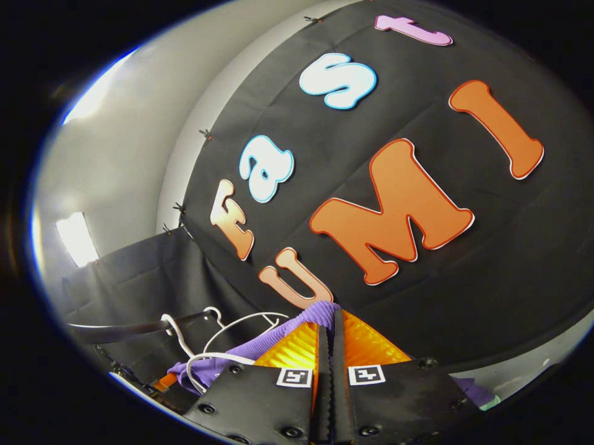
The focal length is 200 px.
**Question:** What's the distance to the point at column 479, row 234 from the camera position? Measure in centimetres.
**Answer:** Close to 36.2 cm.

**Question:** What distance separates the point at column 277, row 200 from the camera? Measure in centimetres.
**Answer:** Roughly 71.1 cm.

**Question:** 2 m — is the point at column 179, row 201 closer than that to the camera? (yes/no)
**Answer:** yes

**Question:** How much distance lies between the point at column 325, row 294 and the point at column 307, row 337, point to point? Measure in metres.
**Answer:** 0.636 m or so.

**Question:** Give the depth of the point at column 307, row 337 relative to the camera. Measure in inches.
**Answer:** 4.0 in or so.

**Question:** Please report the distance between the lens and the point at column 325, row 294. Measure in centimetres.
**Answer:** Approximately 68.7 cm.

